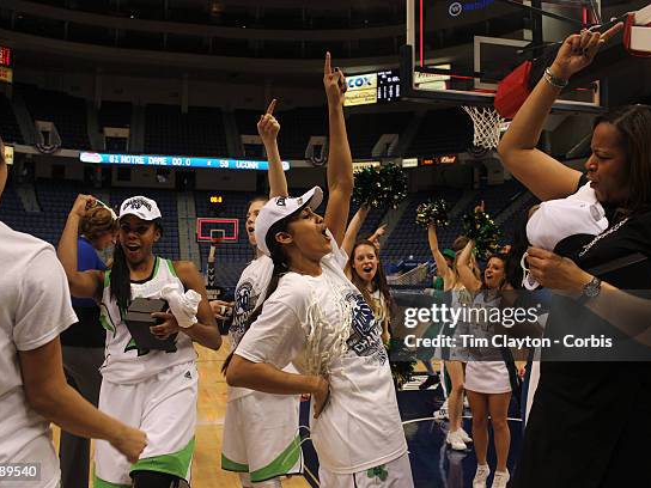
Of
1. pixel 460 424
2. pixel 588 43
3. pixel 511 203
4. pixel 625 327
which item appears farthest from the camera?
pixel 511 203

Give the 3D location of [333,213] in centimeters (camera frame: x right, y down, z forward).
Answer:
(3, -14, 279)

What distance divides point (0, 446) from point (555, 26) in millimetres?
4898

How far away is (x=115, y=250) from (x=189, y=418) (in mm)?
893

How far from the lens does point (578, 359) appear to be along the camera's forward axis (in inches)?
64.6

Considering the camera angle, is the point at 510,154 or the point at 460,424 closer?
the point at 510,154

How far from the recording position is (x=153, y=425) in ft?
9.11

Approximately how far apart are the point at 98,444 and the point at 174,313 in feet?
2.24

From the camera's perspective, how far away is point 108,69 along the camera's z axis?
2620cm

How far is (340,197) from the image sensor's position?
2.80 m

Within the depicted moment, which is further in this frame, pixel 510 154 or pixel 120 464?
pixel 120 464

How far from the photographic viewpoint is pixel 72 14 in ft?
77.8

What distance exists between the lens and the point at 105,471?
2.77 meters

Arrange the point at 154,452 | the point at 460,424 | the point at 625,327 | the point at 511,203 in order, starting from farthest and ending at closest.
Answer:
the point at 511,203 > the point at 460,424 > the point at 154,452 > the point at 625,327

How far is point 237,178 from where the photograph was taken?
2751 centimetres

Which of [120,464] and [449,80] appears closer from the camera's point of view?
[120,464]

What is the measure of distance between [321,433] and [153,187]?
25520mm

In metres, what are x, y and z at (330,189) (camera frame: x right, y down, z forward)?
(0.02, -0.25, 2.87)

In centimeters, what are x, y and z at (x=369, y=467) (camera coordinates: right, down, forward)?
(15, 75, 209)

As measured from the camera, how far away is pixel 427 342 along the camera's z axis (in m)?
2.45

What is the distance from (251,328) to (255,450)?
1.25m

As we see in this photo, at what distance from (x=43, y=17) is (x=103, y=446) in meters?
24.9

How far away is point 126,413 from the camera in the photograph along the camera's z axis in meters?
2.85
